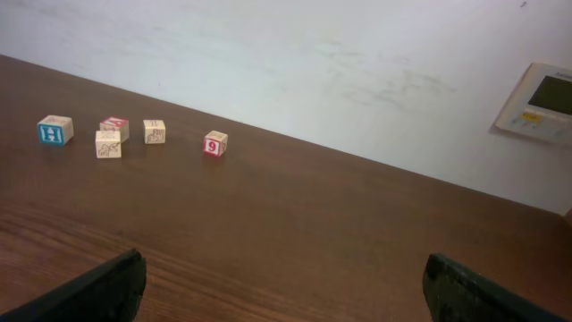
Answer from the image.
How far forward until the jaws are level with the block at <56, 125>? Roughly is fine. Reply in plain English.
The block at <56, 125> lies ahead of the gripper tips, along the gripper axis, by 31 cm.
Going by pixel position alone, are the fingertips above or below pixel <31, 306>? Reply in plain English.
In the picture, the fingertips are above pixel <31, 306>.
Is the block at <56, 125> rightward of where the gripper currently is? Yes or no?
No.
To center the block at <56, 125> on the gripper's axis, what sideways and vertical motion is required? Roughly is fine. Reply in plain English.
To center the block at <56, 125> on the tool axis, the gripper moves 32 cm left and 5 cm down.
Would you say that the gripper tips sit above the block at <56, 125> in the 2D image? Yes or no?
No.
